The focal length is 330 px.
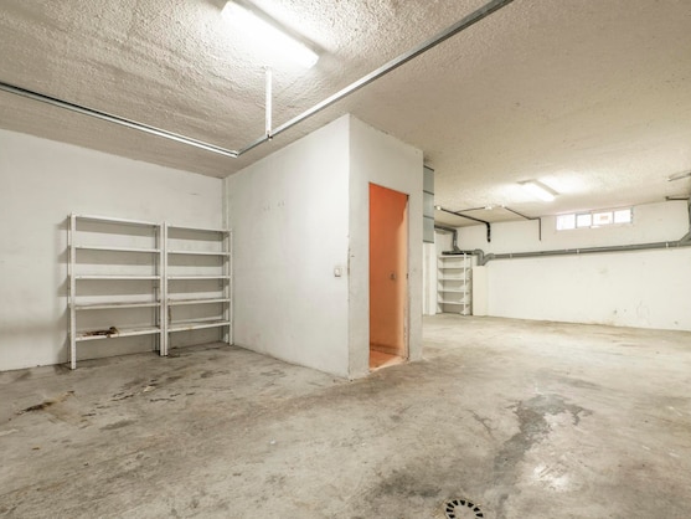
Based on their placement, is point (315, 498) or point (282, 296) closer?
point (315, 498)

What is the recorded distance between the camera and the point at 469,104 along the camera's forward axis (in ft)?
10.1

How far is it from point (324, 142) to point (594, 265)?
7410 millimetres

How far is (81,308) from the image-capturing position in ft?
12.7

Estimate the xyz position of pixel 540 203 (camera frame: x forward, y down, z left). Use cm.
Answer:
(695, -121, -420)

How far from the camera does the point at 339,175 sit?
11.2 ft

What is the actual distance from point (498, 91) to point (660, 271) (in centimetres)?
677

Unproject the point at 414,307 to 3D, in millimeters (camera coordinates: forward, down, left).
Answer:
(3985, 580, -853)

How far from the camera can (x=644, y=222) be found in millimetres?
6968

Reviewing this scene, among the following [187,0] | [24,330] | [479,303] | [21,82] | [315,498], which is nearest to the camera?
[315,498]

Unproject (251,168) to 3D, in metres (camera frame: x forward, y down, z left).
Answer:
(4.86, -1.33, 1.36)

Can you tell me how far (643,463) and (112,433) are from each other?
3.22m

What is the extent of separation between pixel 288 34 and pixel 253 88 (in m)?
0.83

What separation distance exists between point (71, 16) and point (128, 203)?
2.92m

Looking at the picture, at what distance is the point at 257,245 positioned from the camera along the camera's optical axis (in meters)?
4.67

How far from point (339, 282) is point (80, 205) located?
11.7 ft

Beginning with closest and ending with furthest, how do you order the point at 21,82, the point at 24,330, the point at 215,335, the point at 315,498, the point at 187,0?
the point at 315,498, the point at 187,0, the point at 21,82, the point at 24,330, the point at 215,335

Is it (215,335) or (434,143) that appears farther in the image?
(215,335)

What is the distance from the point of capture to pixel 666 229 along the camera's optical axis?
6.70 m

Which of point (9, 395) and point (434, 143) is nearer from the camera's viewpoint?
point (9, 395)

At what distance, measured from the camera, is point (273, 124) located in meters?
3.57

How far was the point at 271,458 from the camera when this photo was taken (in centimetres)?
188

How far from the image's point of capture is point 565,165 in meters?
4.72
